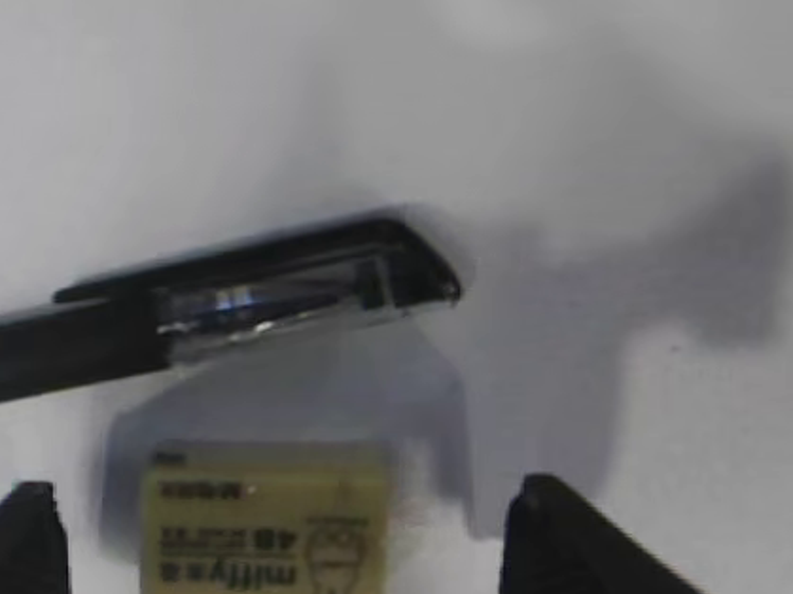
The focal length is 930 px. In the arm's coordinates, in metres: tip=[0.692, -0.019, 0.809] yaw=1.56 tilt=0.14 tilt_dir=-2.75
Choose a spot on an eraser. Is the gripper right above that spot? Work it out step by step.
Eraser: at (269, 534)
Where the gripper would land: (278, 505)
Gap right in the picture ≈ -0.001 m
Gap up in the picture ≈ -0.003 m
Picture right, in the arm's axes = (cos(yaw), sin(yaw)) = (cos(1.56), sin(1.56)) = (0.011, 1.000)
Picture up, in the arm's axes = (-sin(yaw), cos(yaw)) = (-1.000, 0.011)
Move = gap right · picture right + gap up · picture up = -0.001 · (0.011, 1.000) + (-0.003) · (-1.000, 0.011) = (0.003, -0.001) m
Goal = tip + move = (0.692, -0.019) + (0.003, -0.001) = (0.695, -0.020) m
Distance to move = √(0.003² + (-0.001)²) = 0.003 m
Lined up (within 0.02 m)? 0.003 < 0.02, so yes
